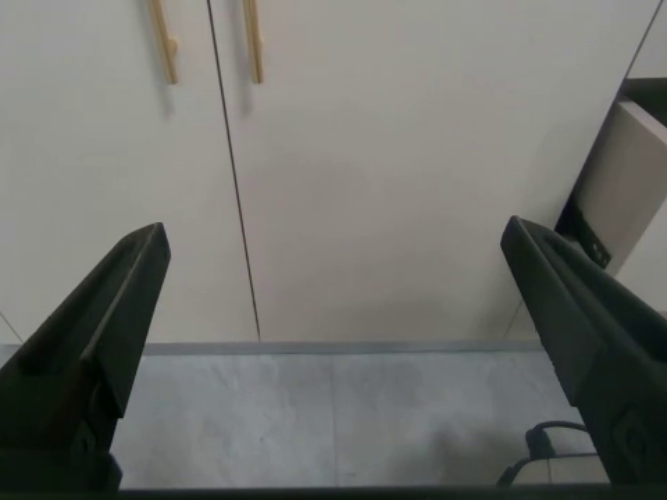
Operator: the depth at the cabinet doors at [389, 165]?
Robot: Relative to the camera, the cabinet doors at [389, 165] sit at a depth of 19.6 inches.
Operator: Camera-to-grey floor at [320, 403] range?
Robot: The distance from the camera to the grey floor at [320, 403] is 28.8 inches.
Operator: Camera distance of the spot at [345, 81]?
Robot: The camera sees the spot at [345, 81] at a depth of 16.9 inches.
